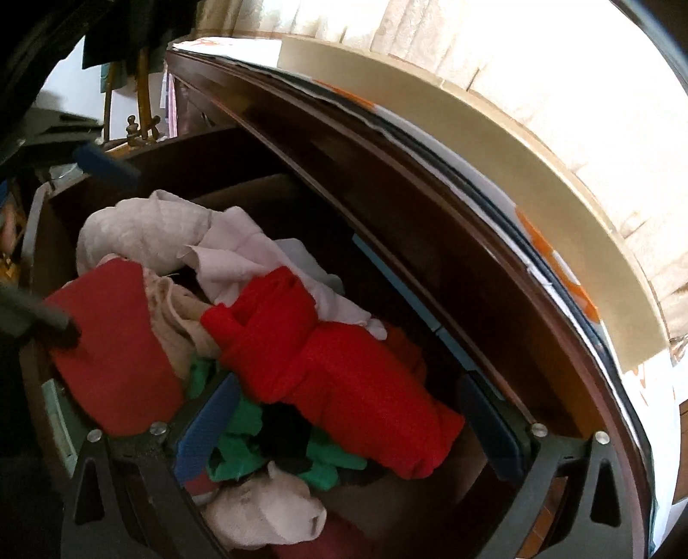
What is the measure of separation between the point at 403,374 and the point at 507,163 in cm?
11.3

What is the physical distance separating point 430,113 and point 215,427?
0.495 feet

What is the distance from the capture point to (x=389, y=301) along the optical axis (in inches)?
9.99

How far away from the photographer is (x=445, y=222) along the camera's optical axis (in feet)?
0.31

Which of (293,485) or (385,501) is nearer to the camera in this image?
(293,485)

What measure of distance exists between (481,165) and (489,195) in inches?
0.50

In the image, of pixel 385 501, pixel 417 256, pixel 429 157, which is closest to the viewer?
pixel 429 157

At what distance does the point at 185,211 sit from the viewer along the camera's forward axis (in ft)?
0.56

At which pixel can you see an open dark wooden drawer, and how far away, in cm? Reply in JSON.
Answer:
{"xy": [180, 155], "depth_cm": 18.5}

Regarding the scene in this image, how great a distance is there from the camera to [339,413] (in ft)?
0.40

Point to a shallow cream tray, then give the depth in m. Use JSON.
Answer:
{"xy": [494, 142], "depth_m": 0.078}

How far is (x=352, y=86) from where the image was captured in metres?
0.11

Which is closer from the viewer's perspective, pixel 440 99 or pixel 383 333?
pixel 440 99

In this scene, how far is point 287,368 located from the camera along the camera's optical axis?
4.60 inches

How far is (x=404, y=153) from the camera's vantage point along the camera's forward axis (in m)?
0.10

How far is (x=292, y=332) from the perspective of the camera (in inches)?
4.80

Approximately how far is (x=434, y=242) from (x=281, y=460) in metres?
0.14

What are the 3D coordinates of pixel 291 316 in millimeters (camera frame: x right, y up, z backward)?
(-27, -10, -124)

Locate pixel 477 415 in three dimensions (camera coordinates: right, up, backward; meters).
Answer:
(0.050, -0.046, -0.085)
